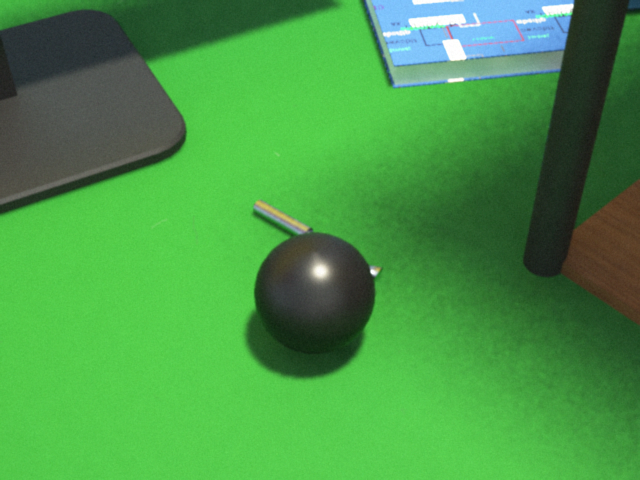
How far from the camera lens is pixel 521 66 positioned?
2.031 feet

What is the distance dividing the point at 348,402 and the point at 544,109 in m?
0.25

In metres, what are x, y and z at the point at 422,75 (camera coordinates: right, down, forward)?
(0.065, -0.104, 0.612)

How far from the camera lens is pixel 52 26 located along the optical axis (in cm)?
65.0

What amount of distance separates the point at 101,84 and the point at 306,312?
254 millimetres

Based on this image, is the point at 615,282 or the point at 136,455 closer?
the point at 136,455

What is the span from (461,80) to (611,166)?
0.11 m

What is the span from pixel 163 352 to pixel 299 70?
239 mm

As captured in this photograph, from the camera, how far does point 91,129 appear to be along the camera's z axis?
0.57 metres

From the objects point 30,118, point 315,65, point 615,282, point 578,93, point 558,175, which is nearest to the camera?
point 578,93

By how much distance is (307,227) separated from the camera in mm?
514

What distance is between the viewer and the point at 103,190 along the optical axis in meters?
0.55

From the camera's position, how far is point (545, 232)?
47.7 centimetres

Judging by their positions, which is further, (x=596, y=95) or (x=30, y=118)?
(x=30, y=118)

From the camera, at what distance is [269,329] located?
442 millimetres

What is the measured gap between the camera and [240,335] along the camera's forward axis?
1.551 ft

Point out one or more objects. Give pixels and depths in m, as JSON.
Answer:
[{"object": "ball", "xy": [314, 293], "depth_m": 0.425}]

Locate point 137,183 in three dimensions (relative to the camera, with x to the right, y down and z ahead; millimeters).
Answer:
(-104, -32, 552)
